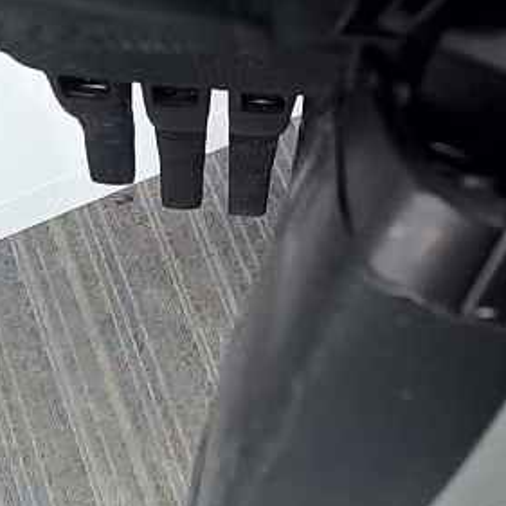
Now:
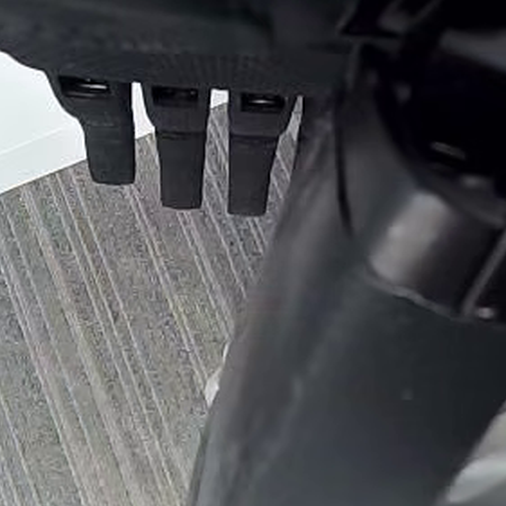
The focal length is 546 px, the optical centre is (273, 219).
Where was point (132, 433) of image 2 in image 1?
[156, 464]
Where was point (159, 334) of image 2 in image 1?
[183, 365]
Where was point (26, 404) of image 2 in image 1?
[52, 434]
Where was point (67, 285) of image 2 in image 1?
[94, 316]
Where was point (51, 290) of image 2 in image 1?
[78, 322]
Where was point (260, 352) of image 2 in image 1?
on the gripper
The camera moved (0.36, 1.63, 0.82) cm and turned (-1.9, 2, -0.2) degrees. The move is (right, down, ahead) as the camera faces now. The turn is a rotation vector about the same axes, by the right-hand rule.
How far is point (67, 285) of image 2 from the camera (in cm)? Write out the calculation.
In image 1: (94, 316)
Lens distortion: small
Without the rotation = (94, 316) rotated by (1.9, -2, 0.2) degrees = (73, 298)
Parallax in y = 298 − 285 = 13 px
Pixels from centre = 298 − 219 = 79 px
Depth = (focal length × move down − pixels from centre × move ahead) / parallax = (546 × 1.63 − 79 × 0.82) / 13 = (889.98 − 64.78) / 13 = 825.2 / 13 = 63.5 cm
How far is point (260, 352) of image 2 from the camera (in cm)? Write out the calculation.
In image 1: it moves with the camera, so can't triangulate
Depth ≈ 6.4 cm
